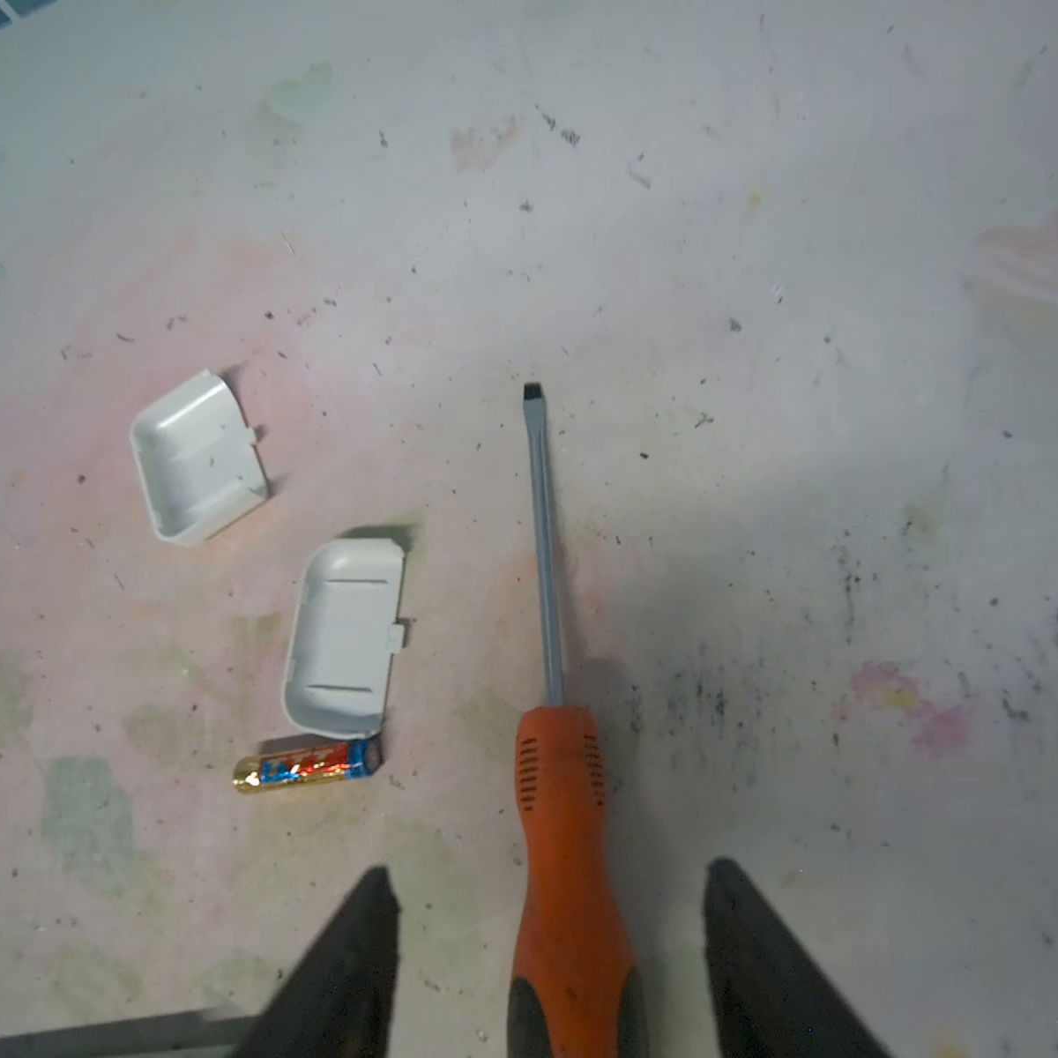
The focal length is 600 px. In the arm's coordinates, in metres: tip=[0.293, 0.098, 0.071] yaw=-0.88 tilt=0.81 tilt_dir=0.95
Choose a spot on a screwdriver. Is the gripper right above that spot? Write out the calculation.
Screwdriver: pixel (563, 787)
Spot straight below the gripper: (589, 851)
Offset right in the picture: about -0.006 m
Offset up in the picture: about 0.013 m
Picture right, in the arm's axes = (cos(yaw), sin(yaw)) = (cos(-0.88), sin(-0.88)) = (0.637, -0.771)
Picture up, in the arm's axes = (-sin(yaw), cos(yaw)) = (0.771, 0.637)
Move = offset right * picture right + offset up * picture up = -0.006 * (0.637, -0.771) + 0.013 * (0.771, 0.637) = (0.006, 0.013) m
Goal = tip + move = (0.293, 0.098) + (0.006, 0.013) = (0.299, 0.111) m
Distance to move = sqrt(0.006^2 + 0.013^2) = 0.014 m
Lined up (within 0.02 m)? 0.014 < 0.02, so yes
